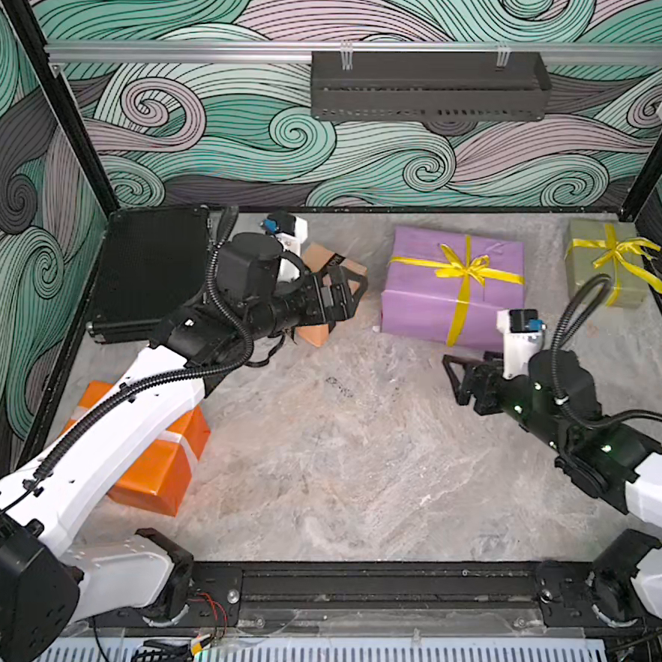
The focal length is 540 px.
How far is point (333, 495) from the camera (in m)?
0.84
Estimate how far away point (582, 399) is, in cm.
59.6
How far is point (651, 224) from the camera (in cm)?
119.9
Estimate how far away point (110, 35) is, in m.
0.96
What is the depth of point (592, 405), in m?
0.61
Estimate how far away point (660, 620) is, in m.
0.62
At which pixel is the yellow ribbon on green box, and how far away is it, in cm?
(621, 253), 106.2 cm
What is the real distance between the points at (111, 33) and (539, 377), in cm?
89.6
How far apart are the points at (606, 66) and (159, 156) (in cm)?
91.0
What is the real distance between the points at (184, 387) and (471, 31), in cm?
78.6
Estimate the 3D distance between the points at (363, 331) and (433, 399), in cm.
18.3
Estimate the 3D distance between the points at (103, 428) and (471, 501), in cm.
59.6
